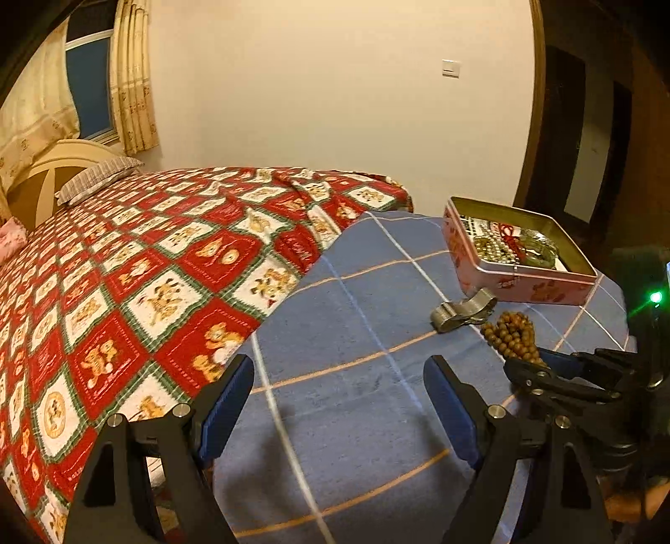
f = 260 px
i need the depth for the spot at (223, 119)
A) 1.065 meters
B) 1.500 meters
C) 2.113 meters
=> B) 1.500 meters
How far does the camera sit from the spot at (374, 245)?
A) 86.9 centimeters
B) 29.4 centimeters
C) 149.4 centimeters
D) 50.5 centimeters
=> B) 29.4 centimeters
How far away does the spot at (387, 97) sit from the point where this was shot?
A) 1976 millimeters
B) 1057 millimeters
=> B) 1057 millimeters
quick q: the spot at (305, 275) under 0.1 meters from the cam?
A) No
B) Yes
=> A) No
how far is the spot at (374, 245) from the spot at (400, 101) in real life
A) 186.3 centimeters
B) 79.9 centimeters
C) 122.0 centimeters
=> C) 122.0 centimeters
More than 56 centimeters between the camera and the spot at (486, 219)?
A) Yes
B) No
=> B) No
